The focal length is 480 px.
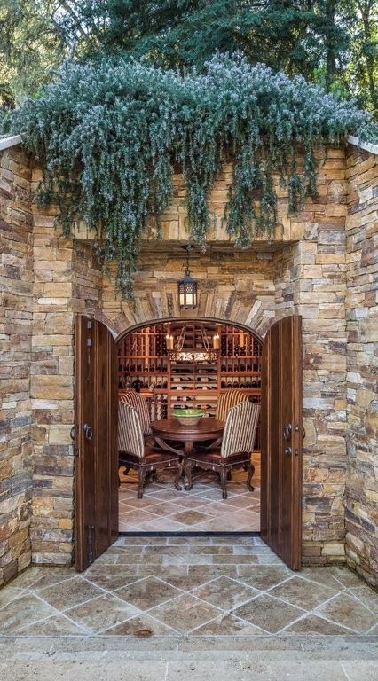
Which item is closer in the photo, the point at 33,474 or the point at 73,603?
the point at 73,603

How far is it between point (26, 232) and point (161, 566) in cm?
278

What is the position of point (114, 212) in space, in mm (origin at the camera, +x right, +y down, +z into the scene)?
(-570, -974, 3611)

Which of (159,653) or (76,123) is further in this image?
(76,123)

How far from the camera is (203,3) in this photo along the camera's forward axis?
5.38 meters

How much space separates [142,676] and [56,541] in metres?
1.53

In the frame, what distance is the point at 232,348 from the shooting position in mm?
7641

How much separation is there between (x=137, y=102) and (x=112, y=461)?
287cm

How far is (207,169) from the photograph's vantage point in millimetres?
3525

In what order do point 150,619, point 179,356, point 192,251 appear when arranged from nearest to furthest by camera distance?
point 150,619
point 192,251
point 179,356

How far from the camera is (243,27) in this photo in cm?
517

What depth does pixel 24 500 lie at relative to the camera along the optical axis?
368 centimetres

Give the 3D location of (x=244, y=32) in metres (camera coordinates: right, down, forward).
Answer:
(0.61, -3.41, 5.25)

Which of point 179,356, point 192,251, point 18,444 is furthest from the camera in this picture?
point 179,356

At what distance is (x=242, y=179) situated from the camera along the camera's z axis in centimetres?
358

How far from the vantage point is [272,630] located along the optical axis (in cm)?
283

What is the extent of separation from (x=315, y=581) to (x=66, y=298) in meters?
2.84

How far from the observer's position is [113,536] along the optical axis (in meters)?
4.10

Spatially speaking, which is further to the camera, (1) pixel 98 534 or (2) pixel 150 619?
(1) pixel 98 534

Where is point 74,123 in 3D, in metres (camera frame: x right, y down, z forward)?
(-0.84, -1.58, 3.46)

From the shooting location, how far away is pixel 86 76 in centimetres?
342

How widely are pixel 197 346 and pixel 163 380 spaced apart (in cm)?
78

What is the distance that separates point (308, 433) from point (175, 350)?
4.06m
